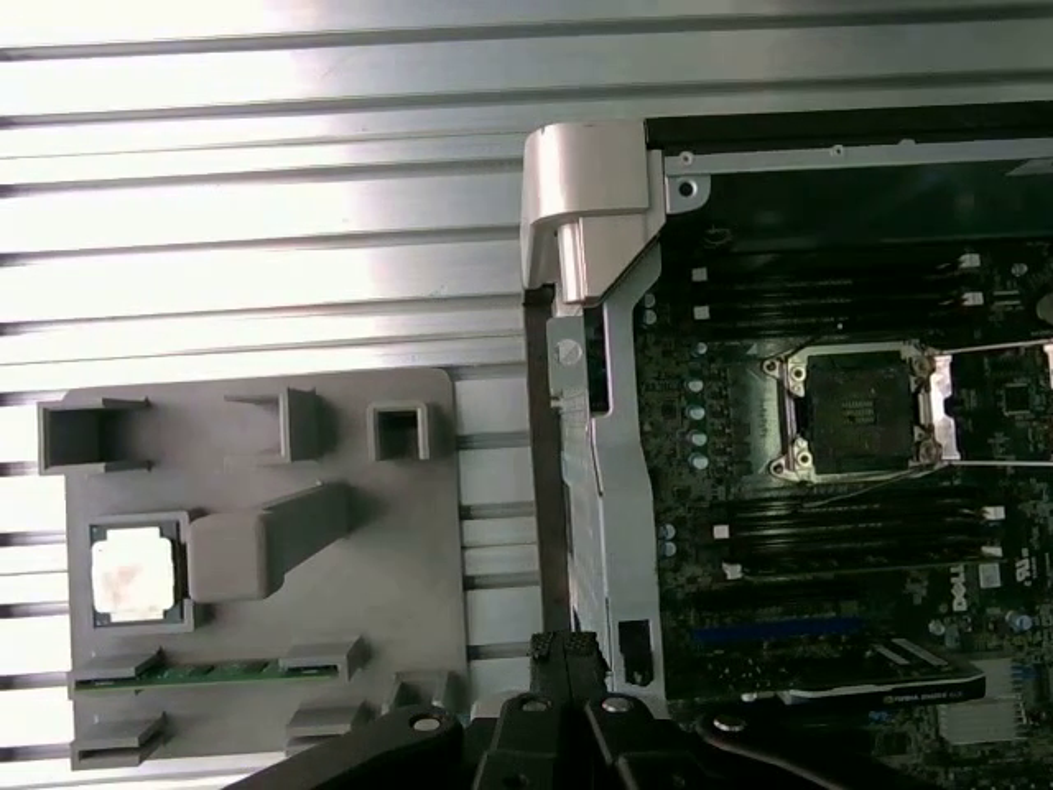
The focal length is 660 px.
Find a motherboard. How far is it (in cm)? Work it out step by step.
Pixel: (846, 404)
Edges: (844, 249), (844, 736)
Size in pixels = 736 - 249 = 487 px
Physical size ≈ 26.6 cm
Depth = focal length * physical size / size in pixels = 660 * 26.6 / 487 = 36.0 cm
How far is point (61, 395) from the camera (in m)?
0.370
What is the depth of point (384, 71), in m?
0.378
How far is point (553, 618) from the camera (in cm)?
35.3
